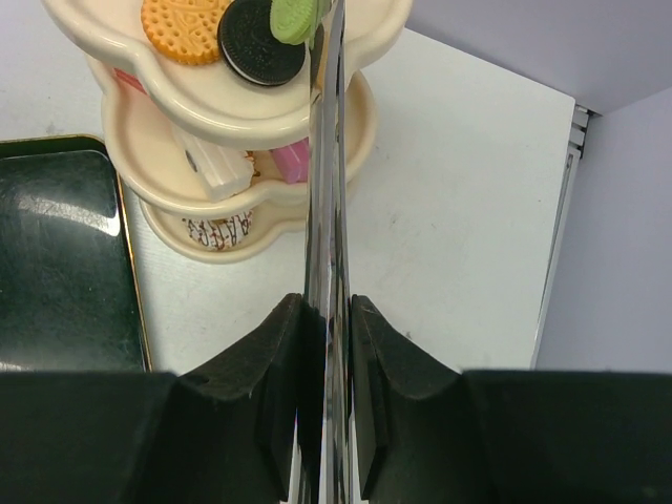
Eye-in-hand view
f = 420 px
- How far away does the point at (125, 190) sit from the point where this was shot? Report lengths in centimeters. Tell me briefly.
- Somewhere near 43.2cm.
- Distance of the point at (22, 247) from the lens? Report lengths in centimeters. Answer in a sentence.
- I'd say 40.8cm.
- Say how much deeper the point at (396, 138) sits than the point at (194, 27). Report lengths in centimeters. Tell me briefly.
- Something like 31.1cm.
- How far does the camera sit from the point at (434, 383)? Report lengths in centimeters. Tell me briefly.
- About 3.4cm.
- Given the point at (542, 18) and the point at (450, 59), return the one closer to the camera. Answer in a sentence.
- The nearer one is the point at (542, 18).
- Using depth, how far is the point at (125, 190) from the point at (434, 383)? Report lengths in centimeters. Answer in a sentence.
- It comes to 46.5cm.
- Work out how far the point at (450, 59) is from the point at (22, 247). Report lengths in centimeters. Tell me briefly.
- Looks like 54.8cm.
